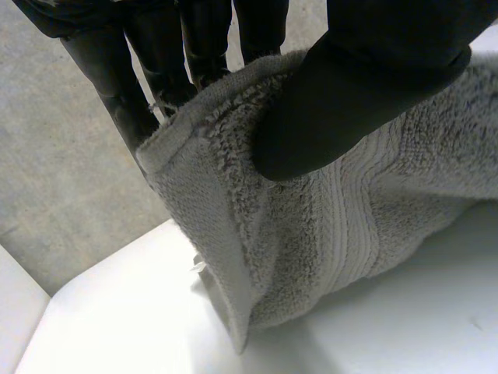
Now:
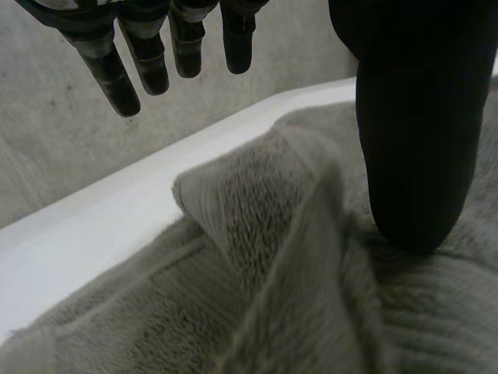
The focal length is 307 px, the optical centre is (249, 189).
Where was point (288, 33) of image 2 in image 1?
out of view
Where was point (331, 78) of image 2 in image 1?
out of view
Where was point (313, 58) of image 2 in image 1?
out of view
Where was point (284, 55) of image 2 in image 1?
out of view
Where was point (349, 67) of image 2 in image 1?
out of view
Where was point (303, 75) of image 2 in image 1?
out of view
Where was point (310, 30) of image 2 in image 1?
out of view
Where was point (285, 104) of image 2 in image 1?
out of view
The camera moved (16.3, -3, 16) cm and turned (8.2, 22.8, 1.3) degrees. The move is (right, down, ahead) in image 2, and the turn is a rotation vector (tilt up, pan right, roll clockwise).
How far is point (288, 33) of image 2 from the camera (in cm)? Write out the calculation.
Same point in image 1: out of view, so can't triangulate
Depth by eye ≈ 90.6 cm
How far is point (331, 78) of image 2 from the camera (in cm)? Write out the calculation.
Same point in image 1: out of view, so can't triangulate
Depth by eye ≈ 107.9 cm
